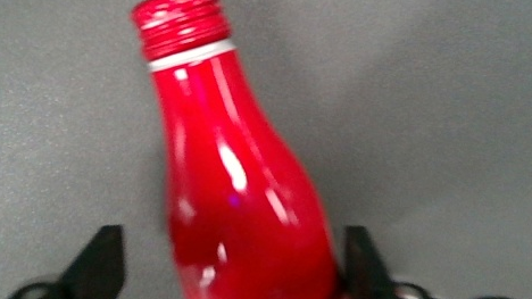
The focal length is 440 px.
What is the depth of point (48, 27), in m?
0.16
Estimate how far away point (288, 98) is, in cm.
16.3
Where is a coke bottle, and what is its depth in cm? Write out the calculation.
Location: (248, 227)
Endpoints: (167, 192), (300, 163)
Apparent size = √((300 − 167)² + (192 − 163)²) = 136 px
Real size ≈ 4.6 cm
Distance from the camera = focal length × real size ÷ apparent size = 440 × 4.6 ÷ 136 = 14.9 cm
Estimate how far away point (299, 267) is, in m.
0.14
